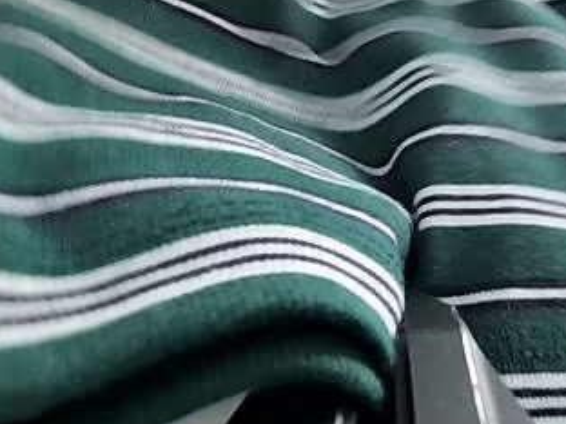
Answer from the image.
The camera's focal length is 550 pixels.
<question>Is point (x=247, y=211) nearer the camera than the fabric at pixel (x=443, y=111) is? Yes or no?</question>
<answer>yes</answer>
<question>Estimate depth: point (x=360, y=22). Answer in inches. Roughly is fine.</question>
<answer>6 in</answer>
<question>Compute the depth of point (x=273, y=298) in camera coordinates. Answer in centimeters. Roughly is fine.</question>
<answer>6 cm</answer>
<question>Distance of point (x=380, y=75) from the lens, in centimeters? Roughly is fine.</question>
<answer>14 cm</answer>
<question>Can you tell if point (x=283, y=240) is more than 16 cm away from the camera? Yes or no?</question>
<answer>no</answer>
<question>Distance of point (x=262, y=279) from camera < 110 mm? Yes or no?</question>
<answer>yes</answer>
